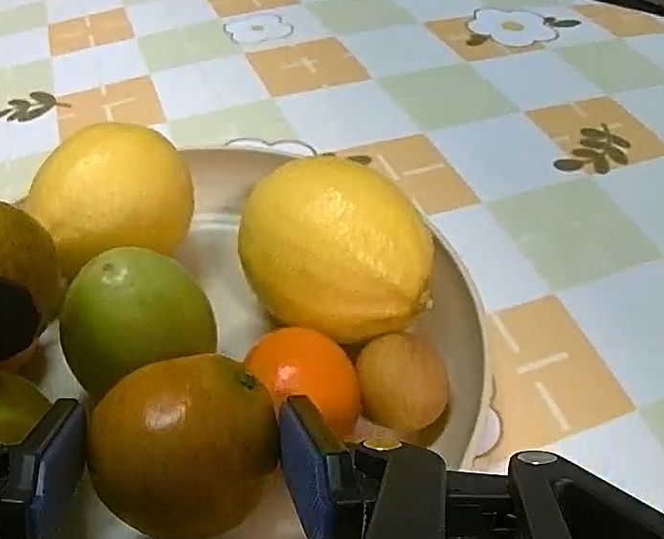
Say the depth of the spot at (246, 10). (in millimeters) Say it as you would aloud. Four hundred thirty-seven millimetres.
What depth does the camera see the spot at (283, 384) at in millimeters? Say it as you would aloud. One hundred eighty-seven millimetres.
Quick check: how far is the spot at (294, 291) from the spot at (67, 453) in millimeters? Say it as you would aloud. One hundred millimetres.
Find the depth of the spot at (433, 320). (in millimeters) Say it as you would aloud. Two hundred eighteen millimetres.
How far would I have to move to get from the spot at (283, 384) to the spot at (290, 292) in a straight line in millimeters? Say it as you would aloud. Thirty-one millimetres.
Need the closer of the spot at (67, 453) and the spot at (294, 291) to the camera. The spot at (67, 453).
From where the camera stands, is the spot at (555, 103) or the spot at (290, 292) closer? The spot at (290, 292).
The spot at (433, 320) to the spot at (246, 10), how far in millimeters? Say it as you would aloud. Two hundred ninety-seven millimetres.
